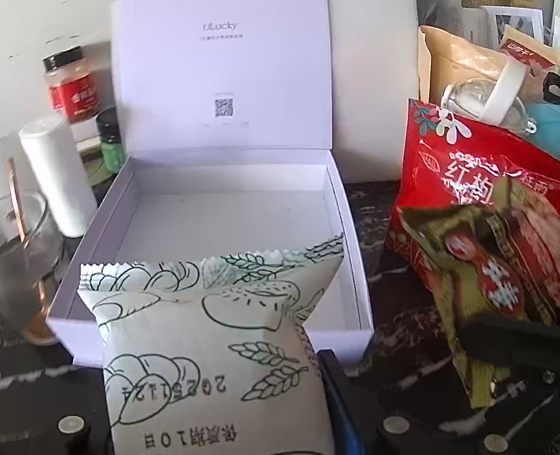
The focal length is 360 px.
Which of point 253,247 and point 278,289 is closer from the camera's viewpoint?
point 278,289

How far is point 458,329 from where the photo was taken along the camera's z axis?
0.378ft

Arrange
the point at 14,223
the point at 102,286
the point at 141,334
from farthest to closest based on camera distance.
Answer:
the point at 14,223, the point at 102,286, the point at 141,334

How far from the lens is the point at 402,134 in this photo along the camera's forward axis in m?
0.393

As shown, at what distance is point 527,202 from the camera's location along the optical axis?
0.131 meters

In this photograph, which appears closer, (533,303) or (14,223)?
(533,303)

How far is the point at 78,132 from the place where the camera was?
44.6cm

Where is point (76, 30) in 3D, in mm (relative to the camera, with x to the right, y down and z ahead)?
(-287, -303, 405)

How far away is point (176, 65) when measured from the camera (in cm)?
33.9

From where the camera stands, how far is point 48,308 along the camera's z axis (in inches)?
8.74

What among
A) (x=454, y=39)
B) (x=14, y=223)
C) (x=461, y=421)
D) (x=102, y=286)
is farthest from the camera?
(x=454, y=39)

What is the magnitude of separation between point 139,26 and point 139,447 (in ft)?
1.293

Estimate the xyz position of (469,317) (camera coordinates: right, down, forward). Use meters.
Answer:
(0.069, 0.030, 0.112)

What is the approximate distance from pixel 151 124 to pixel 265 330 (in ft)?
1.100

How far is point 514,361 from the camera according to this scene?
90 millimetres

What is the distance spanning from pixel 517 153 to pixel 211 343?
0.797 feet

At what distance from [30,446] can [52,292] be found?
0.660 feet

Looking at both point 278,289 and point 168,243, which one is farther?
point 168,243

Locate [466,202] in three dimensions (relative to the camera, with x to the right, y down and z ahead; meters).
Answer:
(0.147, -0.022, 0.251)

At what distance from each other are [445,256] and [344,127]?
0.287 metres

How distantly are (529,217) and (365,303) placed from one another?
0.127 metres

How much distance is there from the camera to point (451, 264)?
11.8 centimetres

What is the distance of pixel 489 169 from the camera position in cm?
23.4
